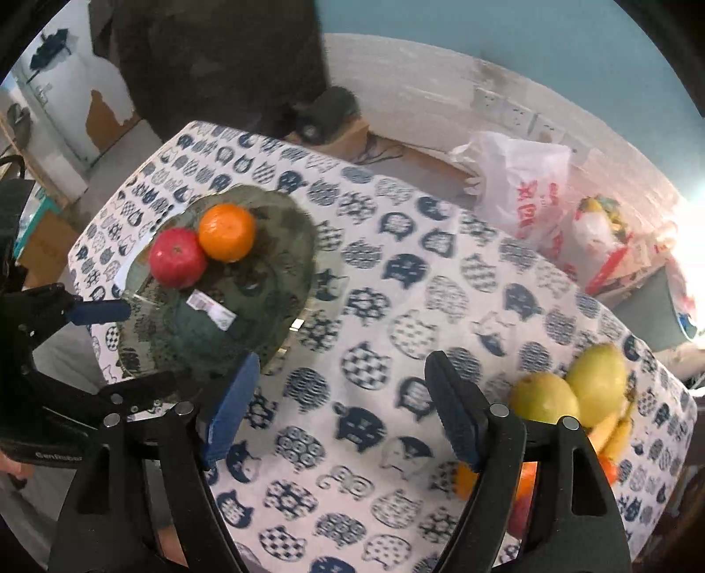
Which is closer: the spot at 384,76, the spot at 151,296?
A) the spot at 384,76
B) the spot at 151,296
B) the spot at 151,296
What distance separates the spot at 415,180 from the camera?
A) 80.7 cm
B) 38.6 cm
A) 80.7 cm
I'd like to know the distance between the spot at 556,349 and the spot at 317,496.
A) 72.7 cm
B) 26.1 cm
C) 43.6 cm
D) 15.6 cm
B) 26.1 cm
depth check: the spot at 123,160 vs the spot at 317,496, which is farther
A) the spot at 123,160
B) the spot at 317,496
A) the spot at 123,160
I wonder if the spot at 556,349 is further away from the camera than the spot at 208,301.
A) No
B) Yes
A) No
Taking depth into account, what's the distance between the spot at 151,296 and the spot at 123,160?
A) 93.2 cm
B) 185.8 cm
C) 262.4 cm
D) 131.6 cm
B) 185.8 cm
